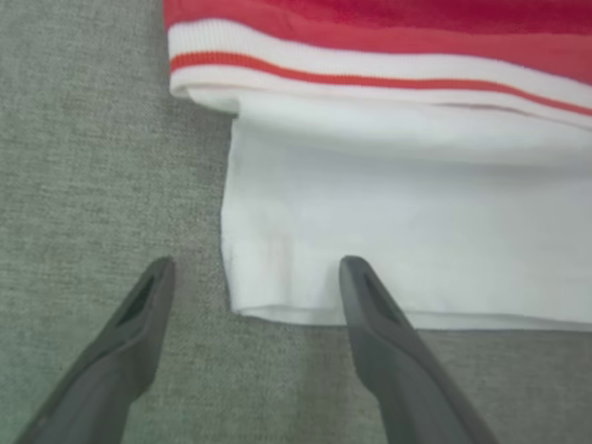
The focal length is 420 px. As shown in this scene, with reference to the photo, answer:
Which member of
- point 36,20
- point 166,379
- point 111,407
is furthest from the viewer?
point 36,20

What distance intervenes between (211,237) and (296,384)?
0.143ft

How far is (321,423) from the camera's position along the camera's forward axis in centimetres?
9.9

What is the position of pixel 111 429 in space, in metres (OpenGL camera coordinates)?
(-0.031, -0.035, -0.063)

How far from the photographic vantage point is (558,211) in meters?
0.132

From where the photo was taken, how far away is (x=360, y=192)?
0.390 ft

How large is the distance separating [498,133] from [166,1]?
94mm

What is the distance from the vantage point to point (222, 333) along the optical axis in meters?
0.099

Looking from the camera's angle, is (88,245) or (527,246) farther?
(527,246)

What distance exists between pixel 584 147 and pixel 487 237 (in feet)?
0.118

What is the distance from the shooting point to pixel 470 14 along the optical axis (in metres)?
0.134

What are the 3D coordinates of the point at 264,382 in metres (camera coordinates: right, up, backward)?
(-0.008, -0.040, -0.098)

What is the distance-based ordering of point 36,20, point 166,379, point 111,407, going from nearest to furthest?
1. point 111,407
2. point 166,379
3. point 36,20

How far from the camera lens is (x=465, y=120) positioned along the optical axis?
0.117 m

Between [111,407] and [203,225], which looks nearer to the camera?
[111,407]

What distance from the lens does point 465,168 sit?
0.123m

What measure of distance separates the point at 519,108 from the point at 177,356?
0.377 ft

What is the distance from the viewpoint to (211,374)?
0.095 metres

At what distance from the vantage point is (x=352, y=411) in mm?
102

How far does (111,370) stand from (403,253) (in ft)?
0.276

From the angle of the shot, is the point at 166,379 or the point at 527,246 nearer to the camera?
the point at 166,379

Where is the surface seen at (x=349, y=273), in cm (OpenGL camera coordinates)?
(1.2, -1.2, -9.6)
